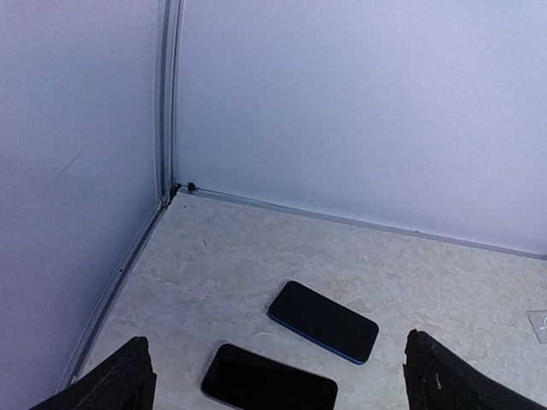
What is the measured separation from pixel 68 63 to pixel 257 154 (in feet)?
1.157

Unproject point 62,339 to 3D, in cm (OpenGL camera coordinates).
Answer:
(-26.0, -16.5, -28.2)

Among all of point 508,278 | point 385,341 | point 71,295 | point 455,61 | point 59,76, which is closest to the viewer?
point 59,76

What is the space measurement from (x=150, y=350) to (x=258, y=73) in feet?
1.381

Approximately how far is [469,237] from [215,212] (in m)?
0.565

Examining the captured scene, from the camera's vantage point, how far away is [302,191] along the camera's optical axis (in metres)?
0.568

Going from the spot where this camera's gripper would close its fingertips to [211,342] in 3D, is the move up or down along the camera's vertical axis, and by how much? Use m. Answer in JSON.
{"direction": "down", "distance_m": 0.115}

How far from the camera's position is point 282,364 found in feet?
1.038

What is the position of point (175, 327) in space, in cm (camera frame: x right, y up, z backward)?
(-12.2, -15.1, -34.0)

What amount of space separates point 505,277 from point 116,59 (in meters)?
0.800

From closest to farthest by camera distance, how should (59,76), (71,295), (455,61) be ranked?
(59,76)
(71,295)
(455,61)

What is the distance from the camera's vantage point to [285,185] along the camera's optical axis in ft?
1.847

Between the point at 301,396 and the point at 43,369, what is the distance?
0.297 metres

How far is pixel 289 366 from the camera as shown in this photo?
1.064 ft

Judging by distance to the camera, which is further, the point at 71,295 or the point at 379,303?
the point at 379,303

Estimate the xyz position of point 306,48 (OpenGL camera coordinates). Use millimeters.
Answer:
(49, 239, -416)

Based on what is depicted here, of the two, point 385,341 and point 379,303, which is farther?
point 379,303

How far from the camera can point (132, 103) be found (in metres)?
0.381

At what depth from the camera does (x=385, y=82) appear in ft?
1.426

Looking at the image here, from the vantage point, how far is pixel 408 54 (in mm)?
403

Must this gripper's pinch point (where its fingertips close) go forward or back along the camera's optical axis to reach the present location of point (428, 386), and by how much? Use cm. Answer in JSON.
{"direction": "back", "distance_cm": 1.7}

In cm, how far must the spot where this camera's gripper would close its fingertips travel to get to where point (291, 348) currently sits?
28.2

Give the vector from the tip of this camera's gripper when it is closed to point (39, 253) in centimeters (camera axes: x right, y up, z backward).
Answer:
(-24.0, 0.2, -14.6)

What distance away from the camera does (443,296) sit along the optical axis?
44.7cm

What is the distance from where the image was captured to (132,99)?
37.9 cm

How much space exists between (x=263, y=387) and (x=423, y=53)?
518 mm
